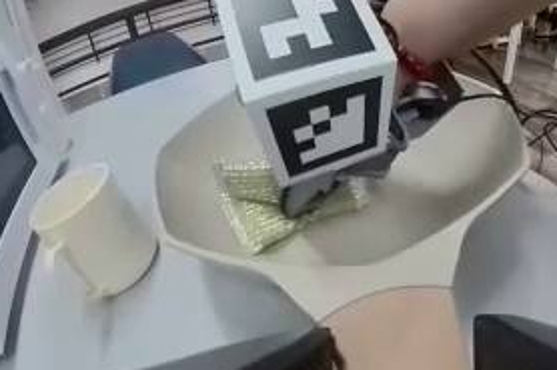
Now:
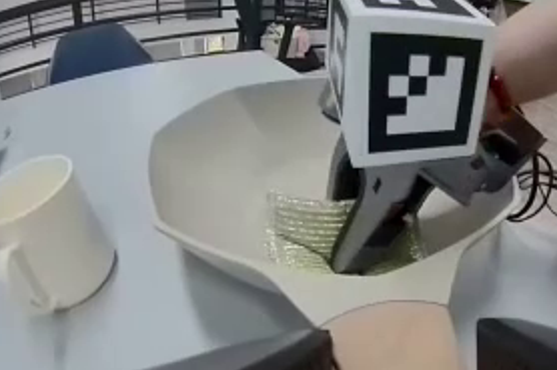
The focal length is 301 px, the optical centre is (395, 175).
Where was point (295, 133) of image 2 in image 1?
hidden
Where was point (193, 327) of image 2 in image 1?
[211, 316]
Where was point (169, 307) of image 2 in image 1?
[195, 292]
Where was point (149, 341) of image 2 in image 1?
[176, 323]
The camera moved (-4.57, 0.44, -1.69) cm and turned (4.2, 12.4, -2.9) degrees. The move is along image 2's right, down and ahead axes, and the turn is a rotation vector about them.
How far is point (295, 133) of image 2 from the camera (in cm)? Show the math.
Match in image 1: hidden, so can't triangulate
Estimated depth: about 35.7 cm
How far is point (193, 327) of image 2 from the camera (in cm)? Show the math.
Match in image 1: (211, 316)
Lens distortion: too large to triangulate
Estimated depth: about 18.0 cm
